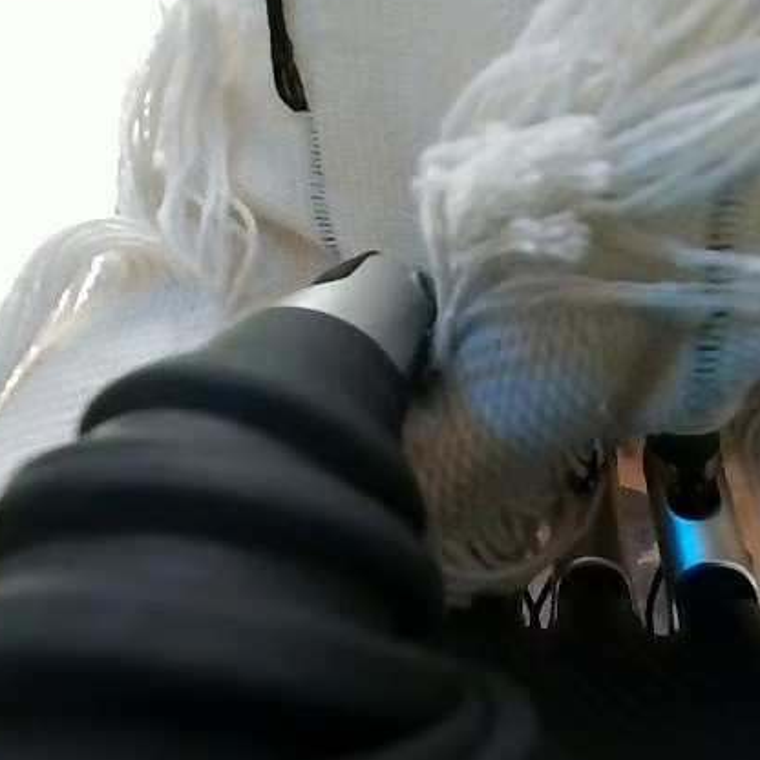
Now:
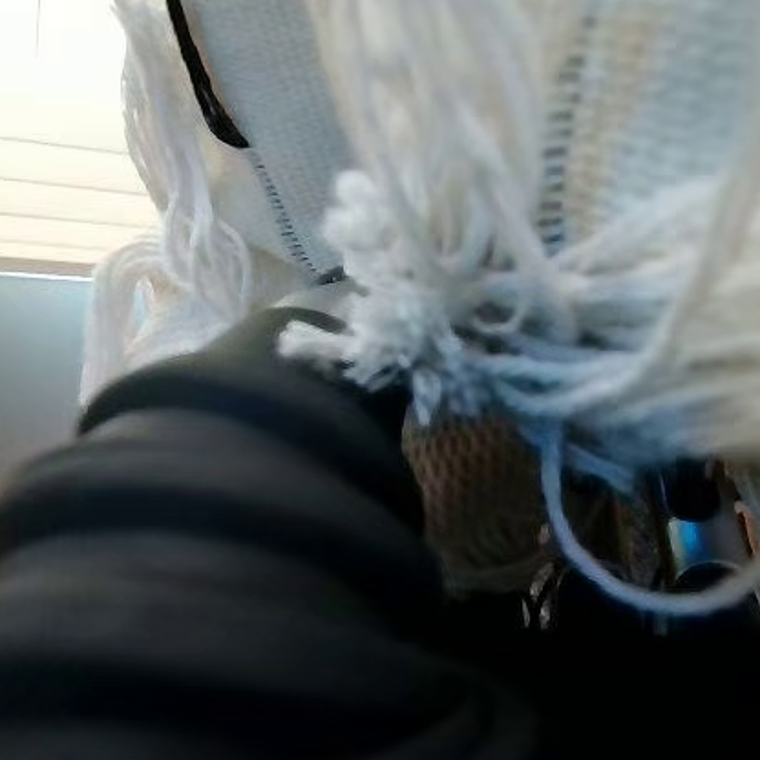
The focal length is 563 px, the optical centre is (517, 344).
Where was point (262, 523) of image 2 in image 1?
on the gripper
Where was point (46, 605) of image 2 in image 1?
on the gripper
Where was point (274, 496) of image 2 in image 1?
on the gripper
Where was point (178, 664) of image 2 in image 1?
on the gripper
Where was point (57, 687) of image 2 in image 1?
on the gripper
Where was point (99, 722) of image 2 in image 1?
on the gripper
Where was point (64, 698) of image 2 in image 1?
on the gripper
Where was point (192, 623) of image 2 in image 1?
on the gripper
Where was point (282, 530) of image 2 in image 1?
on the gripper
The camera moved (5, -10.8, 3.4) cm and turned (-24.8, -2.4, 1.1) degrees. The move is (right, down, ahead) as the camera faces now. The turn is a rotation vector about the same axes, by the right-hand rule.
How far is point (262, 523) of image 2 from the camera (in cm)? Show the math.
Match in image 1: it moves with the camera, so can't triangulate
Estimated depth ~ 4.6 cm
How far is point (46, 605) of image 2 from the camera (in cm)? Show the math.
Match in image 1: it moves with the camera, so can't triangulate
Estimated depth ~ 4.0 cm
